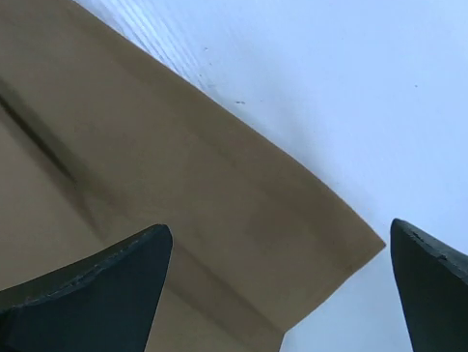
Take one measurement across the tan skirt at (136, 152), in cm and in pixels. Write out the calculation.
True size ≈ 14.5 cm
Opposite edges: (37, 275), (191, 86)
Apparent size = √((191 - 37)² + (275 - 86)²) = 244 px
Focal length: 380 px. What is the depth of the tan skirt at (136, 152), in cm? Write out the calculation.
Depth = focal length · true size / apparent size = 380 · 14.5 / 244 = 22.6 cm
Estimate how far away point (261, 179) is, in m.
0.234
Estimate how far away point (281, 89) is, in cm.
24.0
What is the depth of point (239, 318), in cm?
24.1
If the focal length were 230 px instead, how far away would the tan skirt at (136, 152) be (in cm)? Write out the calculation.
Depth = focal length · true size / apparent size = 230 · 14.5 / 244 = 13.7 cm
